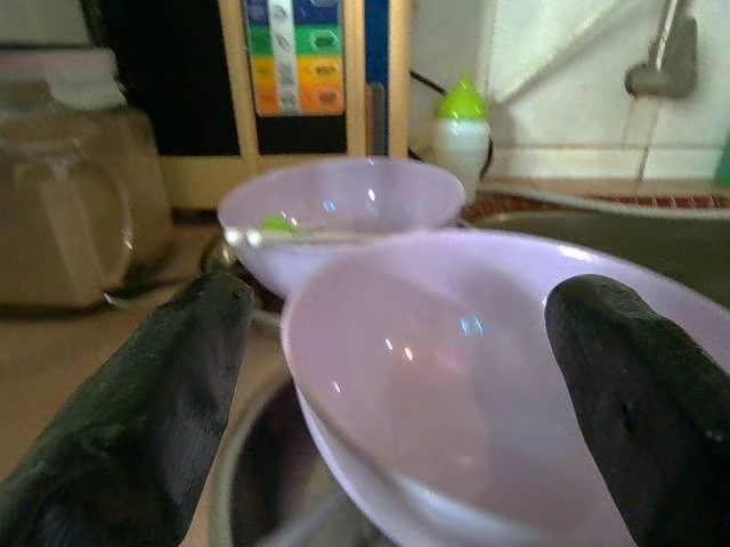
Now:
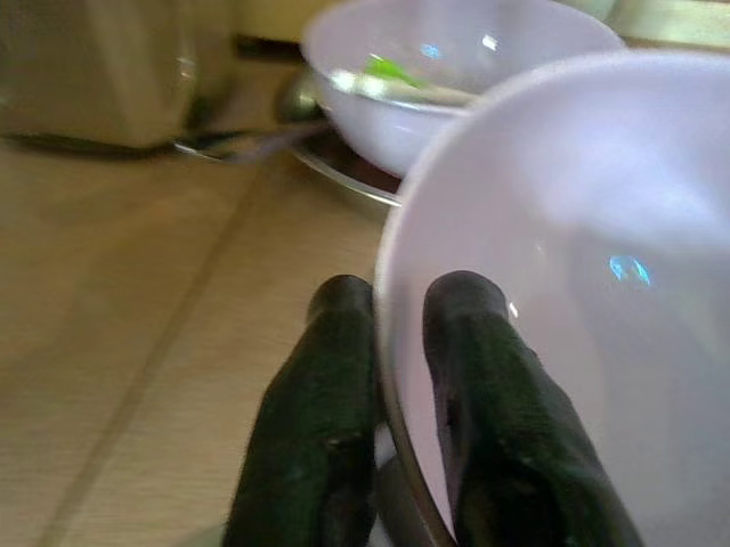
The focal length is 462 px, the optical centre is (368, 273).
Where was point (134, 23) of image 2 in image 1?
[81, 209]
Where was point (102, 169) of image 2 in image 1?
[48, 328]
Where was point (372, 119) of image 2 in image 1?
[268, 261]
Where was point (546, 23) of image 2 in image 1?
[413, 178]
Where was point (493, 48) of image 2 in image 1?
[378, 200]
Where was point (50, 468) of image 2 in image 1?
out of view
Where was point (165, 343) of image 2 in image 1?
hidden
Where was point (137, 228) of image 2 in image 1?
[76, 374]
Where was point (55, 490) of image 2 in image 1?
out of view
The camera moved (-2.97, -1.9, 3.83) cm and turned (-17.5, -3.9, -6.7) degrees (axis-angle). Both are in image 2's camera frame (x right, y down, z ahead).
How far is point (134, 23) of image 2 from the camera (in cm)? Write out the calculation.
Same point in image 1: (81, 209)
Lens distortion: small
With the camera's turn undone = (81, 209) rotated by (17.5, 3.9, 6.7) degrees = (114, 25)
Shift in x = 114 − 134 = -20 px
Pixels from centre = 114 − 368 = -254 px
Depth = (focal length × move right − pixels from centre × move ahead) / shift = (462 × (-2.97) − (-254) × 3.83) / (-20) = (-1372.14 − (-972.82)) / (-20) = -399.32 / (-20) = 20.0 cm
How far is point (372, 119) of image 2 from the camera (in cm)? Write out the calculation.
Same point in image 1: (268, 261)
Lens distortion: small
With the camera's turn undone = (268, 261) rotated by (17.5, 3.9, 6.7) degrees = (306, 105)
Shift in x = 306 − 372 = -66 px
Pixels from centre = 306 − 368 = -62 px
Depth = (focal length × move right − pixels from centre × move ahead) / shift = (462 × (-2.97) − (-62) × 3.83) / (-66) = (-1372.14 − (-237.46)) / (-66) = -1134.68 / (-66) = 17.2 cm
